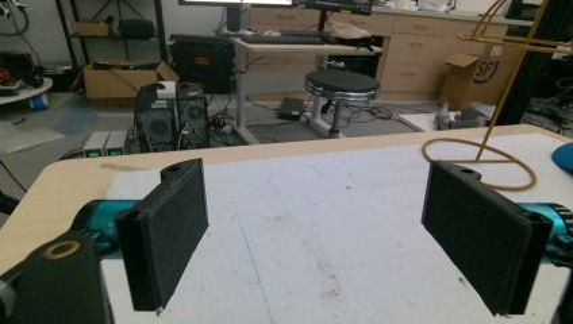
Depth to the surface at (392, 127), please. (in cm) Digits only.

236.9

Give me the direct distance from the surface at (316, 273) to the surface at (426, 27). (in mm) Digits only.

3116

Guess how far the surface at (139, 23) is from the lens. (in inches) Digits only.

98.6

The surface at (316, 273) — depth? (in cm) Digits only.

25.2

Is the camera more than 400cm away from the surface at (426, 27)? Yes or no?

No

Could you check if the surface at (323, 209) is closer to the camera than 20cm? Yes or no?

No

